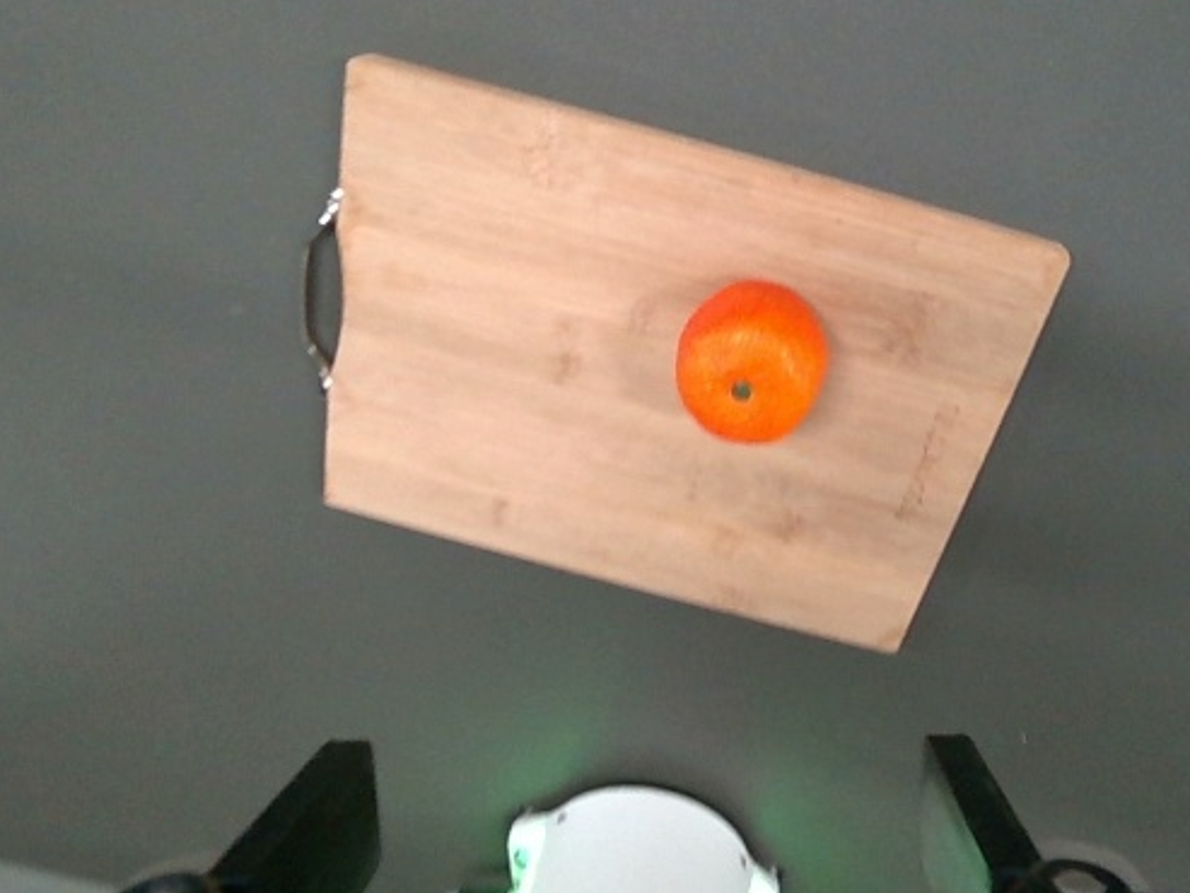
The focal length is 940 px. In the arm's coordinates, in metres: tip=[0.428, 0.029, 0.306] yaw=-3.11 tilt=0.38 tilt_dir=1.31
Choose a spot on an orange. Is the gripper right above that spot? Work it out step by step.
Orange: pixel (754, 363)
Spot straight below the gripper: (752, 329)
Offset right in the image ≈ 0.002 m
Offset up in the image ≈ -0.013 m
Image right, in the arm's axes = (cos(yaw), sin(yaw)) = (cos(-3.11), sin(-3.11)) = (-1.000, -0.032)
Image up, in the arm's axes = (-sin(yaw), cos(yaw)) = (0.032, -1.000)
Move = offset right × image right + offset up × image up = 0.002 × (-1.000, -0.032) + (-0.013) × (0.032, -1.000) = (-0.002, 0.013) m
New position = tip + move = (0.428, 0.029) + (-0.002, 0.013) = (0.426, 0.042) m
Distance to move = √((-0.002)² + 0.013²) = 0.013 m
Lined up (within 0.02 m)? 0.013 < 0.02, so yes
